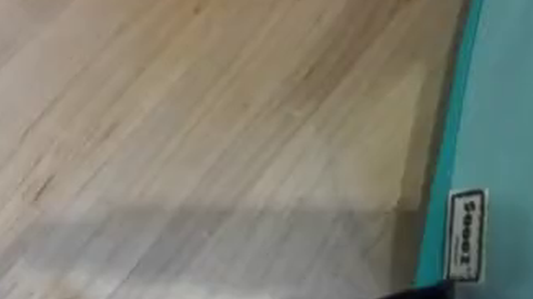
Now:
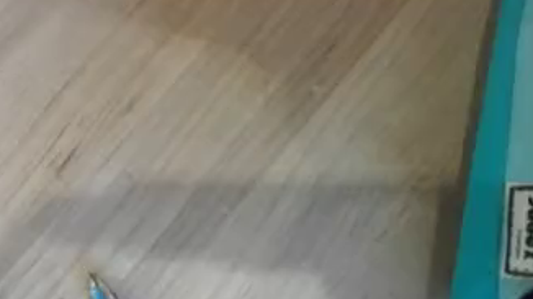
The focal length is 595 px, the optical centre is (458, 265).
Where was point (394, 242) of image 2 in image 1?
[374, 264]
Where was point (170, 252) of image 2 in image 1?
[148, 278]
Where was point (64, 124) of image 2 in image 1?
[41, 152]
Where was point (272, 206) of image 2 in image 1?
[251, 230]
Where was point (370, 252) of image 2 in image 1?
[350, 274]
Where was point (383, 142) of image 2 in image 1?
[362, 165]
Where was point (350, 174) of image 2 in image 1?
[329, 196]
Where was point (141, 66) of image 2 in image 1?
[119, 93]
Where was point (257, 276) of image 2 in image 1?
out of view
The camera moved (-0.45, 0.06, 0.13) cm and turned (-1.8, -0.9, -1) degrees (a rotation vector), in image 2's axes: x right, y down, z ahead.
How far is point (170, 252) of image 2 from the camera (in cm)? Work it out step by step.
Match in image 1: (148, 278)
Lens distortion: small
Without the rotation = (148, 278) rotated by (1.8, 0.9, 1) degrees = (160, 254)
Shift in x = 160 − 170 = -10 px
Pixels from centre = 160 − 458 = -298 px
Depth = (focal length × move right − pixels from centre × move ahead) / shift = (595 × (-0.45) − (-298) × 0.13) / (-10) = (-267.75 − (-38.74)) / (-10) = -229.01 / (-10) = 22.9 cm
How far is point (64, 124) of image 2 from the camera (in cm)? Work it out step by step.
Match in image 1: (41, 152)
Lens distortion: small
Without the rotation = (41, 152) rotated by (1.8, 0.9, 1) degrees = (54, 127)
Shift in x = 54 − 64 = -10 px
Pixels from centre = 54 − 458 = -404 px
Depth = (focal length × move right − pixels from centre × move ahead) / shift = (595 × (-0.45) − (-404) × 0.13) / (-10) = (-267.75 − (-52.52)) / (-10) = -215.23 / (-10) = 21.5 cm
